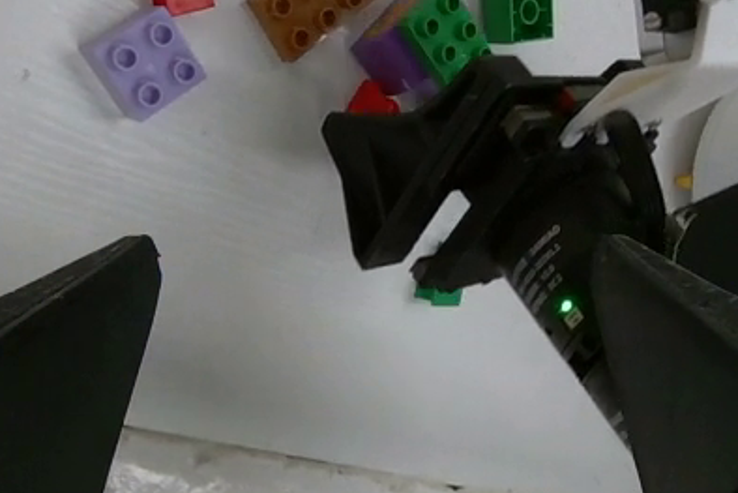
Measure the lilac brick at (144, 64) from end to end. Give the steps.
Real span: about 3.3 cm
Endpoints: (121, 25), (168, 104)
Apparent span = sqrt((168 - 121)^2 + (104 - 25)^2) = 92 px
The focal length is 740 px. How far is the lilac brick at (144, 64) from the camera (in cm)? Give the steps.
Distance = focal length * real span / apparent span = 740 * 3.3 / 92 = 26.5 cm
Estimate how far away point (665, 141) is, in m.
0.501
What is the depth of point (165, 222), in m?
0.301
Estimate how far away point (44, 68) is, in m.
0.264
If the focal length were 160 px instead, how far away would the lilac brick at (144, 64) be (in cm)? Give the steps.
Distance = focal length * real span / apparent span = 160 * 3.3 / 92 = 5.7 cm
